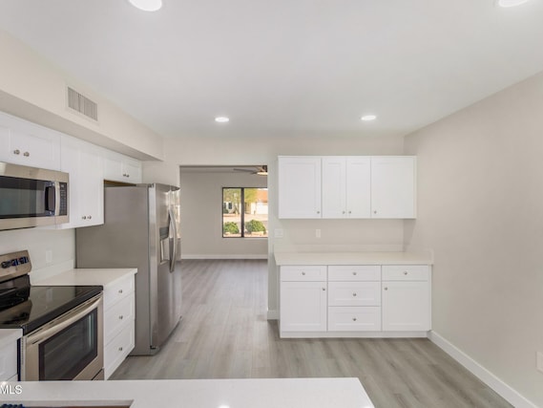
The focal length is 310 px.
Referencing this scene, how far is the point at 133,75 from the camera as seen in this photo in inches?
82.9

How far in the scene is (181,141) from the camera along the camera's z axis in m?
4.18

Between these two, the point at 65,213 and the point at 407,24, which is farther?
the point at 65,213

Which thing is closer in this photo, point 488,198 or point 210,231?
point 488,198

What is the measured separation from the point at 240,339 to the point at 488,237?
2.69 m

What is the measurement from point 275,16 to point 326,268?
274 cm

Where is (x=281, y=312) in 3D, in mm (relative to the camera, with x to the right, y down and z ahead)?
(117, 1261, 3572)

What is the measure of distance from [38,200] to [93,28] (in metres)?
1.23

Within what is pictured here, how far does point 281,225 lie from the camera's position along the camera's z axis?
13.8ft

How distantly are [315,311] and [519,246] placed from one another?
6.65 ft

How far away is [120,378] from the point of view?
269 centimetres

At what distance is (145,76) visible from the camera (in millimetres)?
2128

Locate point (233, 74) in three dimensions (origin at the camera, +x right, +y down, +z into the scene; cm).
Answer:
(-27, -90, 212)

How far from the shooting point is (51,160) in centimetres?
226

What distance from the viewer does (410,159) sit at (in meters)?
3.91

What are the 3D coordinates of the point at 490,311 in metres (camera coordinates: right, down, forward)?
(1.86, 0.91, 2.69)

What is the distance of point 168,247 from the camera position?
137 inches

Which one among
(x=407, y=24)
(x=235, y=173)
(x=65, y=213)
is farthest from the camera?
(x=235, y=173)

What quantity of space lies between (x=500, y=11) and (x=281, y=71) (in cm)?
117

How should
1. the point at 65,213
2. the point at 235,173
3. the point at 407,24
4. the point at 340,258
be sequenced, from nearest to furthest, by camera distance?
the point at 407,24
the point at 65,213
the point at 340,258
the point at 235,173

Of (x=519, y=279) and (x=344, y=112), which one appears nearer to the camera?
(x=519, y=279)

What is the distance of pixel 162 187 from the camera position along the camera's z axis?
11.1 ft

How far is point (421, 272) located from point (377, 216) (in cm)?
81
